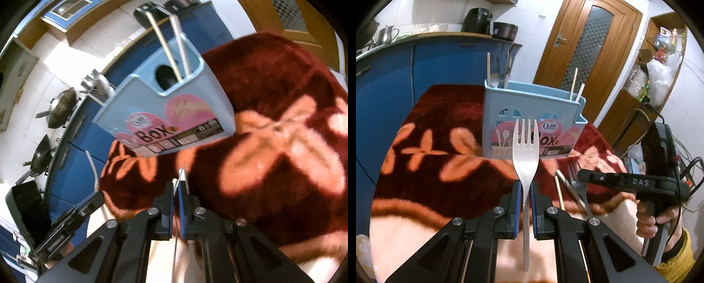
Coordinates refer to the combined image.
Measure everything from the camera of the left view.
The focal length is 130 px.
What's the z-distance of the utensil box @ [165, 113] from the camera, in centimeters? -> 14.0 centimeters.
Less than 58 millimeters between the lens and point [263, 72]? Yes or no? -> No.
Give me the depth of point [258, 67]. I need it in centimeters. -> 15.7 centimeters.
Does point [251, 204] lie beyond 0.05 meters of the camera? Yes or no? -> Yes.
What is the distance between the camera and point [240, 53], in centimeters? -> 20.3 centimeters.
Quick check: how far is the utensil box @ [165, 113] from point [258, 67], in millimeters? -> 179 millimeters.
